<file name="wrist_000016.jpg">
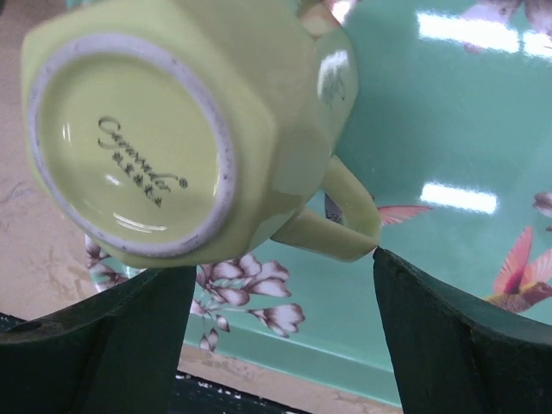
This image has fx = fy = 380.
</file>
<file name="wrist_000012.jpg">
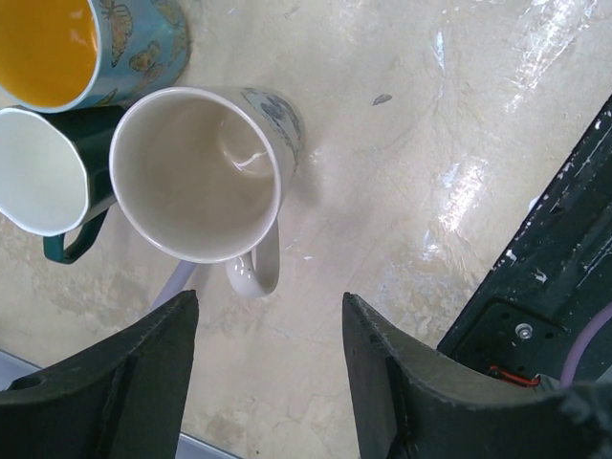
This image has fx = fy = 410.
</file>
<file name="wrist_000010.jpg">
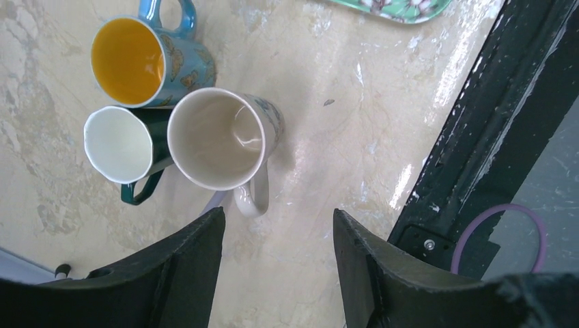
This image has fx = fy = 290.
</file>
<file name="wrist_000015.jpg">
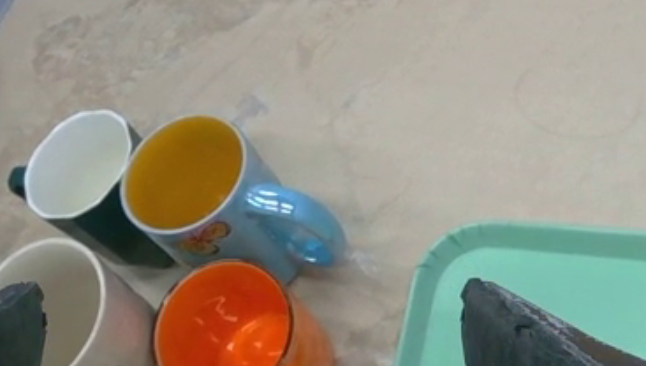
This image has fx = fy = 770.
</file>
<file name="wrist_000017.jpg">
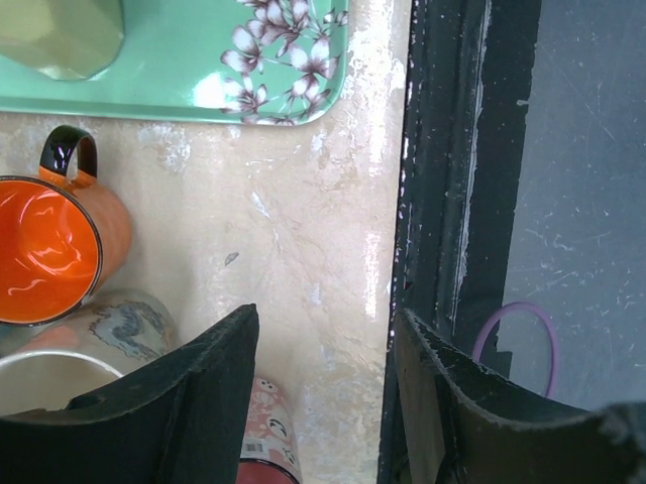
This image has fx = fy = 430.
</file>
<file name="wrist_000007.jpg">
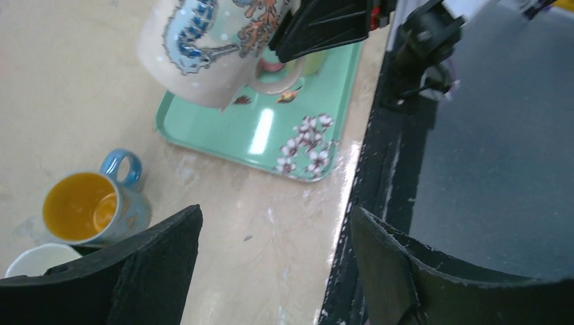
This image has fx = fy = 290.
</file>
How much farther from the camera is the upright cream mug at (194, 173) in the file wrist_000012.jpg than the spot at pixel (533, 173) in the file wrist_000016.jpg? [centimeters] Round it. 11 centimetres
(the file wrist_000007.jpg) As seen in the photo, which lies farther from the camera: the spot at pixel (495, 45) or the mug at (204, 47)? the spot at pixel (495, 45)
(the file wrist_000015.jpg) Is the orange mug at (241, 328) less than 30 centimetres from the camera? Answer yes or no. no
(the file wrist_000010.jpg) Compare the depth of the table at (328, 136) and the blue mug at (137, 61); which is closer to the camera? the blue mug
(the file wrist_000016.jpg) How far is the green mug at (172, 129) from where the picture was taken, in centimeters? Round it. 7 centimetres
